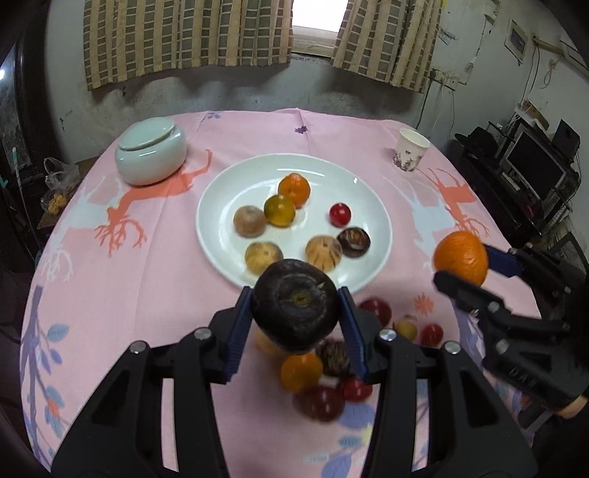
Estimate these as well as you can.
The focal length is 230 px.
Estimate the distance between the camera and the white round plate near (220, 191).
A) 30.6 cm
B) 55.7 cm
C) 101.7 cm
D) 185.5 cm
A
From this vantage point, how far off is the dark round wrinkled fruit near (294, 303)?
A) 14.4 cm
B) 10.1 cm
B
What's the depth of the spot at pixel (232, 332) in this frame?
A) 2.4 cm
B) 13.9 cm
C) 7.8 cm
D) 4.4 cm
C
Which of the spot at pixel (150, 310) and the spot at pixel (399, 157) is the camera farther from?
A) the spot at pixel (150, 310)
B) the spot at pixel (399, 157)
B
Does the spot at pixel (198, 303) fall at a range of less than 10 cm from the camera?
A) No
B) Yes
A
